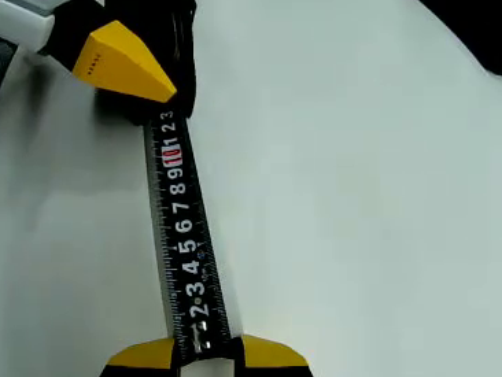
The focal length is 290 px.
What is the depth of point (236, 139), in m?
0.166
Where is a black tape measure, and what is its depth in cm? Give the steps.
Location: (187, 263)
Edge pixels: (156, 241), (207, 231)
Apparent size = √((207 − 156)² + (241 − 231)²) = 52 px
True size ≈ 2.3 cm
Depth = focal length × true size / apparent size = 290 × 2.3 / 52 = 12.8 cm
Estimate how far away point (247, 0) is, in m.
0.223
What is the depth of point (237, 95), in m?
0.179
